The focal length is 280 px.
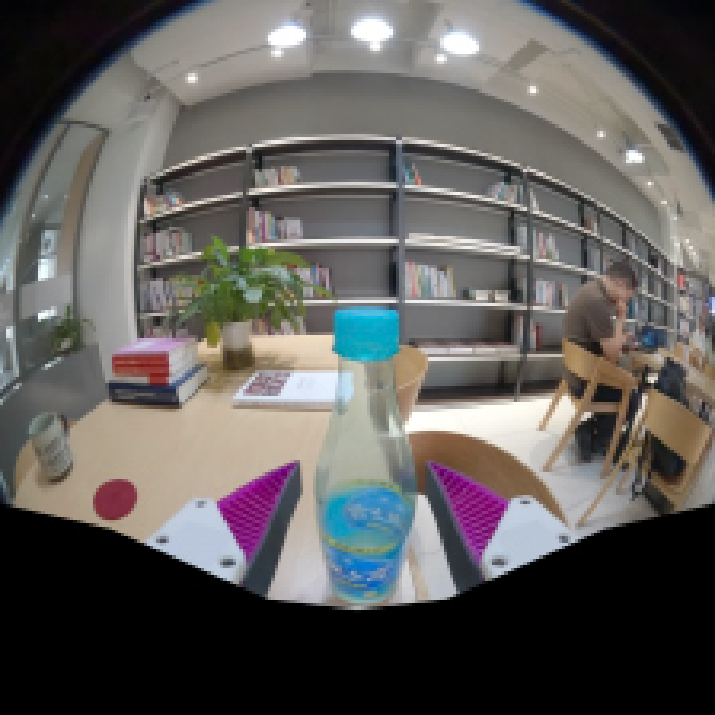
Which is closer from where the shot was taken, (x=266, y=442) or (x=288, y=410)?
(x=266, y=442)

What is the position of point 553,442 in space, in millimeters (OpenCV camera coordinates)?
(1308, 573, 1461)

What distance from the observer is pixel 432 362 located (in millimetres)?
2316

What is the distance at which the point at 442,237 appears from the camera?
1.780 metres

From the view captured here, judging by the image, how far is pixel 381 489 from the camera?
5.12 inches

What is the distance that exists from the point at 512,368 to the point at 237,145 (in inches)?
127.97

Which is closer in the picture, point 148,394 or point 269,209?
point 148,394

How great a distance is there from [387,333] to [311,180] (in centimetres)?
225.2

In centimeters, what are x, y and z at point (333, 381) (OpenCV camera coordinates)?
(-5.5, 5.4, 61.3)

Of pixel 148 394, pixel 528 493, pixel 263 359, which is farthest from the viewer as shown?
pixel 263 359

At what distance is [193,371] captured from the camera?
57.9 cm

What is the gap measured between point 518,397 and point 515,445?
2.452 ft

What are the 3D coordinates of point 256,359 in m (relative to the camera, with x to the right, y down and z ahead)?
(-0.316, 0.007, 0.829)

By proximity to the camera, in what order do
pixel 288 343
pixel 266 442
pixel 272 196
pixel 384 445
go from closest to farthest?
1. pixel 384 445
2. pixel 266 442
3. pixel 288 343
4. pixel 272 196

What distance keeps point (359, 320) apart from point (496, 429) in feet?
6.405

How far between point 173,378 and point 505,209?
2.474 meters

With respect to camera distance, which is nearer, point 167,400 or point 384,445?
point 384,445

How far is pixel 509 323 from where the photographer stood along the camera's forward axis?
2294 millimetres

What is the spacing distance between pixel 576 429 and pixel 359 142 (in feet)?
8.064

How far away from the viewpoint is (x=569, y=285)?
2.169 meters

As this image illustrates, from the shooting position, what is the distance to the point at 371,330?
0.119m

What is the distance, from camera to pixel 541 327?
2.096 meters

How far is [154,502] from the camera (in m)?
0.238
